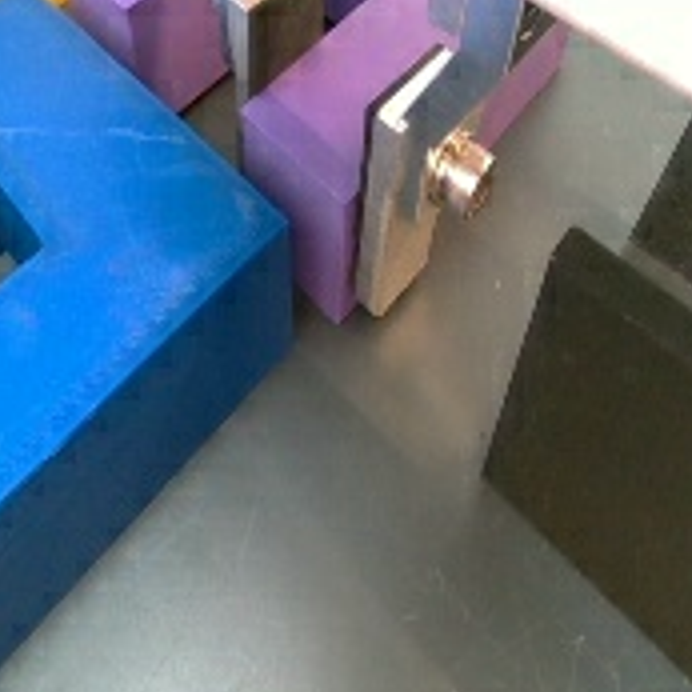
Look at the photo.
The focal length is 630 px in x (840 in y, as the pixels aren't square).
[request] camera to pixel [554, 558] distance pls
(a) 4.8 in (b) 2.4 in (c) 3.4 in
[reply] a
[request] How much more remote from the camera is pixel [346, 630] than pixel [666, 386]?
(a) 0.5 in (b) 1.1 in (c) 0.1 in (d) 0.3 in
[reply] b
[request] Judging from the image, how far is pixel [666, 386] from pixel [306, 618]?
(a) 9.3 in (b) 2.6 in (c) 4.0 in (d) 6.1 in
[reply] b
[request] How much distance lies between pixel [646, 646] and pixel [406, 454], point to point?
(a) 1.9 in (b) 0.9 in
[reply] a
[request] How far away from the viewer does pixel [406, 454] sit?
(a) 7.2 in (b) 14.2 in (c) 10.2 in (d) 5.2 in
[reply] d
